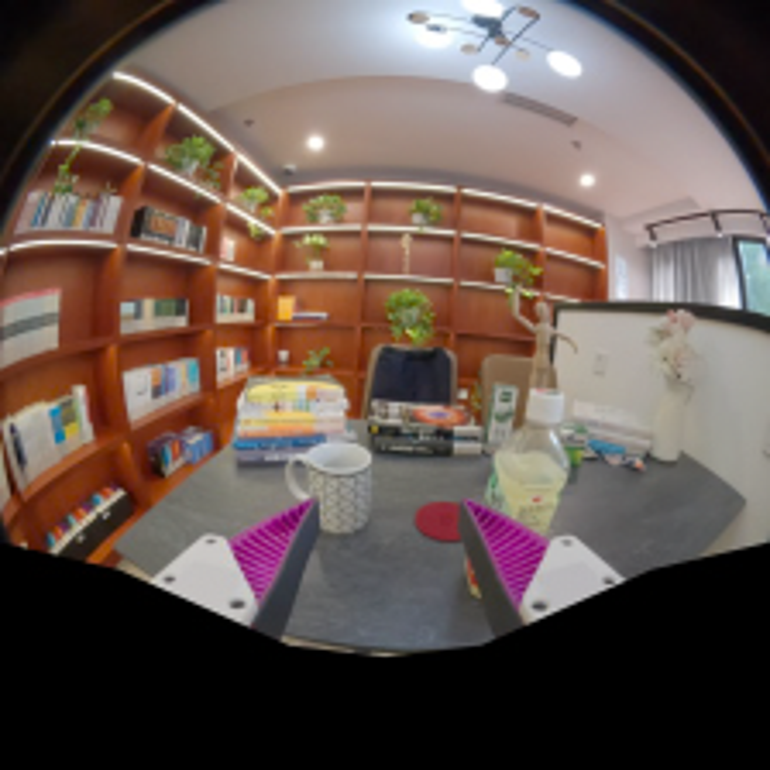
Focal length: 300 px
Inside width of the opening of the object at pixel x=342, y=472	7.4 centimeters
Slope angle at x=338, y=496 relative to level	89°
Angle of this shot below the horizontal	13°
